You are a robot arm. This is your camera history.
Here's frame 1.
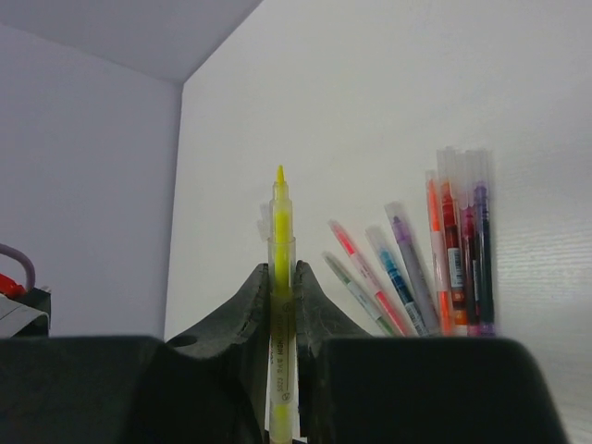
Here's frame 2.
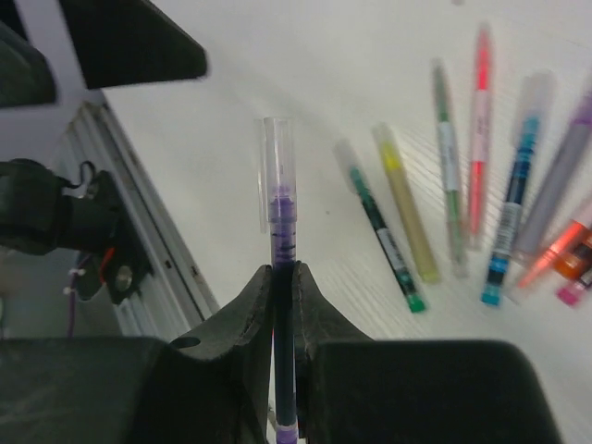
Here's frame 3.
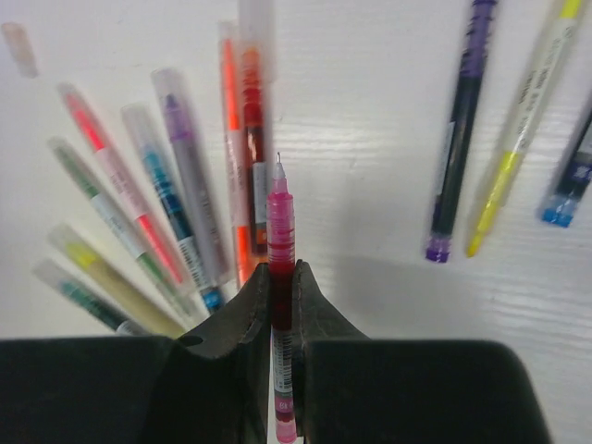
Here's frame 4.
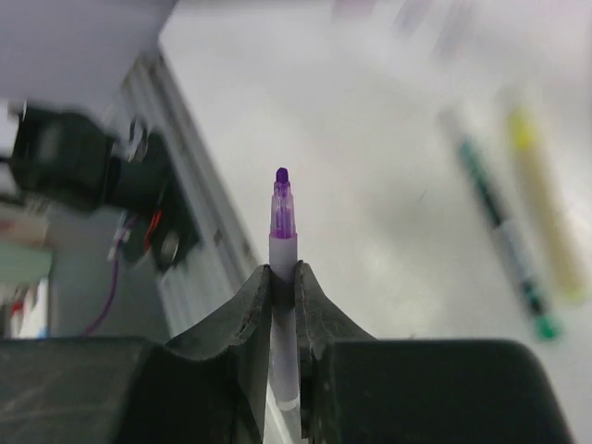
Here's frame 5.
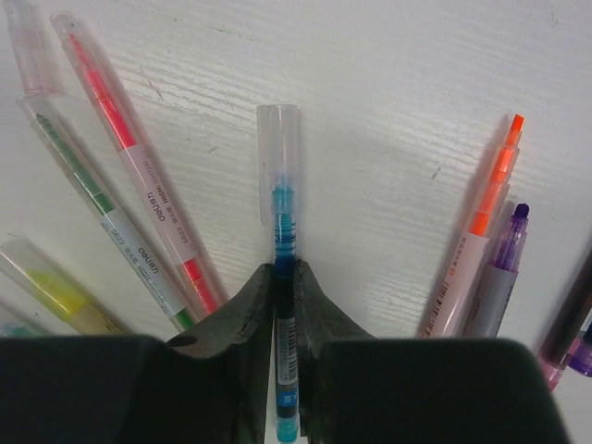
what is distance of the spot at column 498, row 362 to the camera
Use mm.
34
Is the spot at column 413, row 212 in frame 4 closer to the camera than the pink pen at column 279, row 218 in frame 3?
no
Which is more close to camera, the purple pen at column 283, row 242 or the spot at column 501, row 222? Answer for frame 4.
purple pen at column 283, row 242
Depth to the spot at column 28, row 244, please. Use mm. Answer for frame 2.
373
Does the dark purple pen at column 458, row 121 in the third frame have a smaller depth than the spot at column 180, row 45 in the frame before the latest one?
yes
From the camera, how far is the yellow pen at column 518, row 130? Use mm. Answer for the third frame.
139
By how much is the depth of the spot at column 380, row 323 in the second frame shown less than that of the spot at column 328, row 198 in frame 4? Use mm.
42
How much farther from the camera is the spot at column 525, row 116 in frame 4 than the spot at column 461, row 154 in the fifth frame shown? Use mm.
70
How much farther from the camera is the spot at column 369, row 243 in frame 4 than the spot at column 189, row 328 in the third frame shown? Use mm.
37
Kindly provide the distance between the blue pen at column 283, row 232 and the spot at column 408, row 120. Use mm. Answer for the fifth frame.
63
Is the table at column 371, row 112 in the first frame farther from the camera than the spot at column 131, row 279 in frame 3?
yes
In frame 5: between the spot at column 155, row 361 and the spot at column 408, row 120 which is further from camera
spot at column 408, row 120
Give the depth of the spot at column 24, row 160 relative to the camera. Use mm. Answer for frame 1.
664
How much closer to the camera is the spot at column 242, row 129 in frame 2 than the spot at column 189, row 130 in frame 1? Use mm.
422
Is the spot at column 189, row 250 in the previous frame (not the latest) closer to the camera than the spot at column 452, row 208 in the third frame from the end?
no
